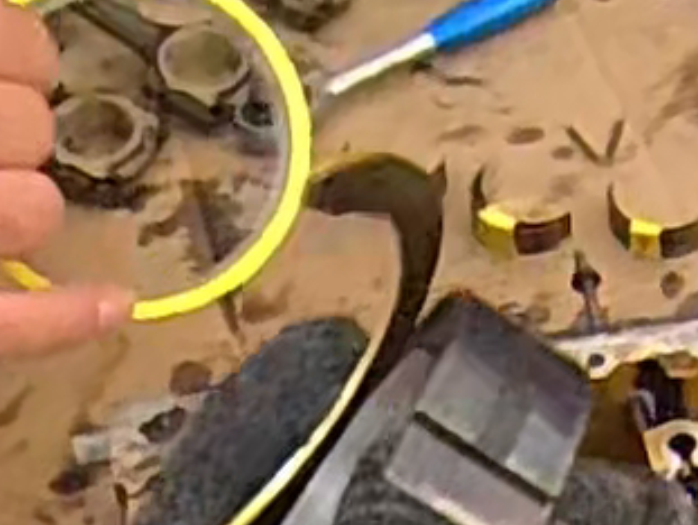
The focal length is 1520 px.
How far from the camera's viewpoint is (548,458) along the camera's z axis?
7.18 inches

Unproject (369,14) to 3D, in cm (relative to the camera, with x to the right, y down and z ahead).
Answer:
(1.4, -16.6, 104.1)

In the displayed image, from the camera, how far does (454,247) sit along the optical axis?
898 millimetres

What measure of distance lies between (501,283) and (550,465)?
70.5 centimetres

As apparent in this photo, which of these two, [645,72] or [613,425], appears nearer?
[613,425]

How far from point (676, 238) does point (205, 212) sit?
11.43 inches

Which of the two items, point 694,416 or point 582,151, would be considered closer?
point 694,416

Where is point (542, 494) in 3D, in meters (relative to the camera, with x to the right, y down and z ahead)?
(0.023, 0.028, 0.181)

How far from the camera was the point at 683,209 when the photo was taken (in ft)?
2.875

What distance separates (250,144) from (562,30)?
220mm

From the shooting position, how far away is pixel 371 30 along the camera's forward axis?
103.1 centimetres

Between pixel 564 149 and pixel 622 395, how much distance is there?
400 millimetres

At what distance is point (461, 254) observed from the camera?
2.944ft

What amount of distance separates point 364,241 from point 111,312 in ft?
1.723

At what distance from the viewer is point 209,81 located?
0.997m

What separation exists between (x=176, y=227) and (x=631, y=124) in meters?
0.288

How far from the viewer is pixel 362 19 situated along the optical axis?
40.85 inches

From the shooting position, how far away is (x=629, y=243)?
0.870m

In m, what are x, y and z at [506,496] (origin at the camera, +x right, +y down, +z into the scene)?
(0.019, 0.028, 0.179)

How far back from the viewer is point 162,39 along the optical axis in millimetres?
1027
